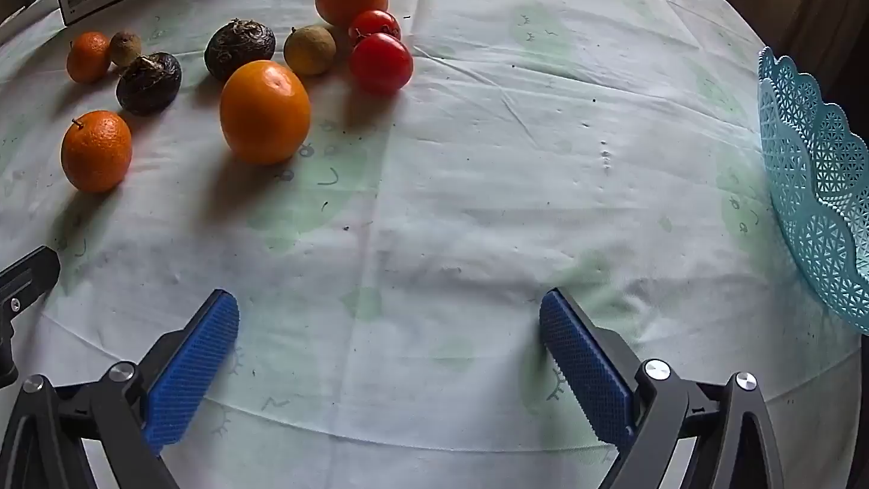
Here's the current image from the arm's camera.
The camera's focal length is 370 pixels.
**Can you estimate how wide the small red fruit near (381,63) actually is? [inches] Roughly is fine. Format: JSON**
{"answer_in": 1}

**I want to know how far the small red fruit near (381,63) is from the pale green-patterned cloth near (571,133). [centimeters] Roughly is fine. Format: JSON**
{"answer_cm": 9}

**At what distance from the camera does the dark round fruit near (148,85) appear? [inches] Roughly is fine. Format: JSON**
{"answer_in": 6}

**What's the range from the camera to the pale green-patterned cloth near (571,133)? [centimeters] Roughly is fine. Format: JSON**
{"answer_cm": 15}

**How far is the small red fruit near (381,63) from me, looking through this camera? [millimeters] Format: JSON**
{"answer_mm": 154}

